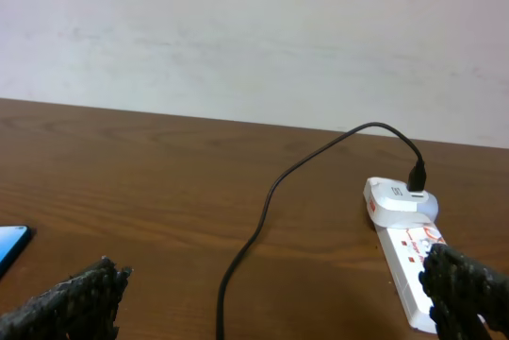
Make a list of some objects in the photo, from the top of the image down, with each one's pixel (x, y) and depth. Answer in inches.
- black cable: [417, 179]; 13.0 in
- white power strip: [403, 220]; 12.8 in

